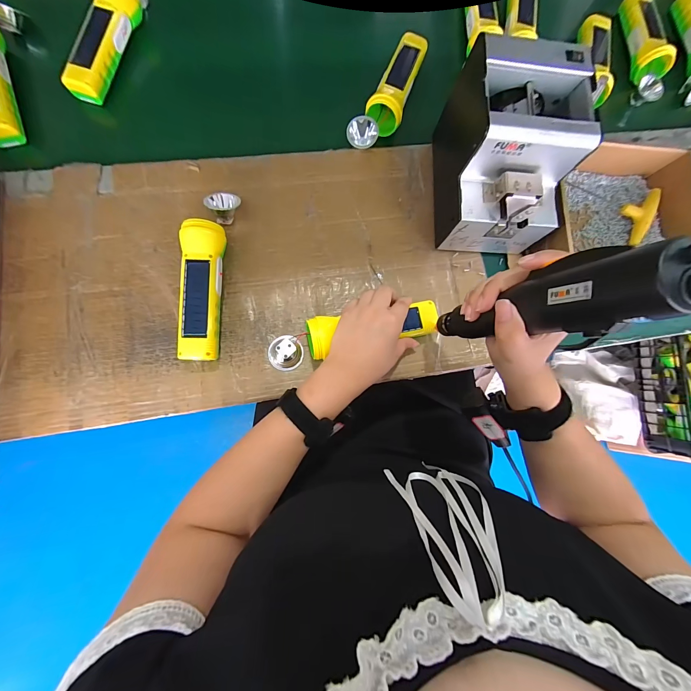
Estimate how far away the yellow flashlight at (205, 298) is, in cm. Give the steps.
Endpoints: (202, 218), (199, 361)
True size: about 17.3 cm
Size in the image = sqrt((202 - 199)^2 + (361 - 218)^2) = 143 px
Focal length: about 310 px
Distance from the camera = focal length * true size / size in the image = 310 * 17.3 / 143 = 37.5 cm
